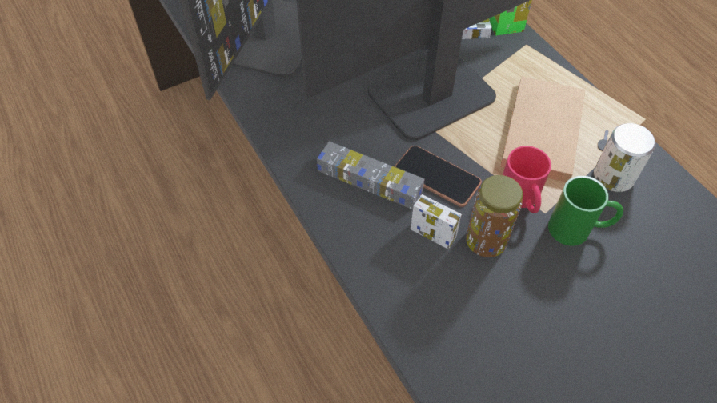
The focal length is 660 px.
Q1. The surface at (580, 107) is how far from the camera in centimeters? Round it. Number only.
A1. 128

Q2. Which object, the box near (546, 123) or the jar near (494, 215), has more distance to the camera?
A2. box

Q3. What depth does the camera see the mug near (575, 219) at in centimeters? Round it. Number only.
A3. 107

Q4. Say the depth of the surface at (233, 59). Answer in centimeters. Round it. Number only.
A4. 124

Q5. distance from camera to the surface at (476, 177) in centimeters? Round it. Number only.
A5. 120

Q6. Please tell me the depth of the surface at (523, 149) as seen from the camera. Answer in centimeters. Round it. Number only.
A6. 115

